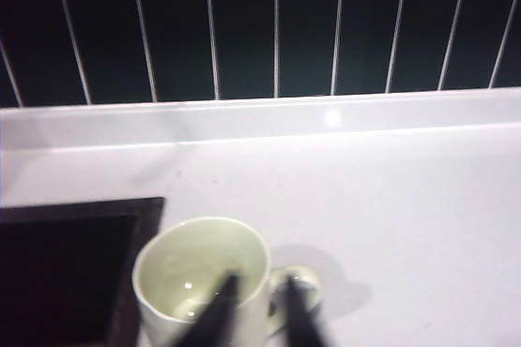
- gripper pushed 0.3 metres where it points... still short of the mug? (Y/N)
= N
- How should I move, left or right, to get my gripper in line with the mug?
= left
